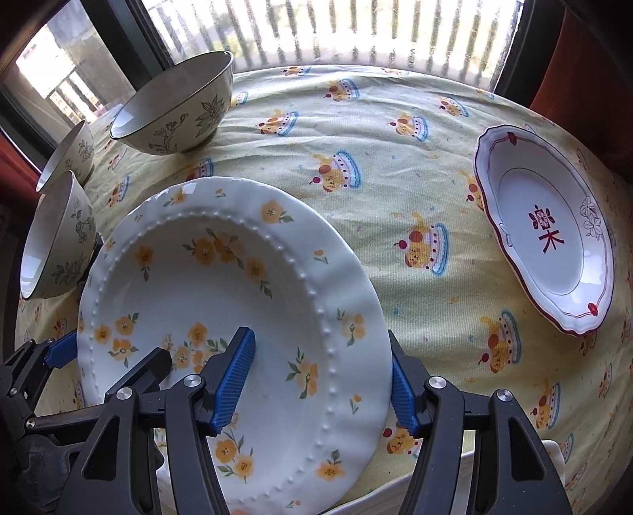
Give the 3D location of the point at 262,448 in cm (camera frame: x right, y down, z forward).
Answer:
(-2.6, 8.8, 9.7)

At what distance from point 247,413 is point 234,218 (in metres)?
0.10

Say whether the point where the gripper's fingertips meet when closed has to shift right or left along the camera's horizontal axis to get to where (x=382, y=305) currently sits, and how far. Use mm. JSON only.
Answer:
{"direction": "right", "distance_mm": 38}

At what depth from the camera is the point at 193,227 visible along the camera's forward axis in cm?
12.2

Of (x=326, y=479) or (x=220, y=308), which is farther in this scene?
(x=220, y=308)

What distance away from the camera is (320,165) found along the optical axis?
0.17m

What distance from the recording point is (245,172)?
0.17m

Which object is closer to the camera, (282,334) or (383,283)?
(282,334)

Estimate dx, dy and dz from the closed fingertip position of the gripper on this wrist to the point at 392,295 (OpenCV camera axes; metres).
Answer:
(0.043, -0.023, 0.006)

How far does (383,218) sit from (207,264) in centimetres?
11.1

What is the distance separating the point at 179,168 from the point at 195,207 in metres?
0.11

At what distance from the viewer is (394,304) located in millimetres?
133

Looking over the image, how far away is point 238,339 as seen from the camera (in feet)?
0.34

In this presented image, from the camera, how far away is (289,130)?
0.18 metres

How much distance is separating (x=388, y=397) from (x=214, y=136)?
24.6cm

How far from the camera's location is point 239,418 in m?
0.11

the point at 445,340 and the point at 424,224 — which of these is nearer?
the point at 445,340

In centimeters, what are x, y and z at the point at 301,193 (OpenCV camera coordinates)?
(-0.9, -5.3, 16.0)

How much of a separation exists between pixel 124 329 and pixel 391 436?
18.0cm

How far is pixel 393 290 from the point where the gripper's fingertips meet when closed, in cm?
5.2

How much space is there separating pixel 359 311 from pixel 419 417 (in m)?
0.05

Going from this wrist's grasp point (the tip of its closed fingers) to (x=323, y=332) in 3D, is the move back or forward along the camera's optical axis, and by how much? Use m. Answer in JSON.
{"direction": "back", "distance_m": 0.035}

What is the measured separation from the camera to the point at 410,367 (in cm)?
8.4

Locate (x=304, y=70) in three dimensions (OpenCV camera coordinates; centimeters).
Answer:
(-1.2, -23.5, 21.4)

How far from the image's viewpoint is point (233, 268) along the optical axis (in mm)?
127
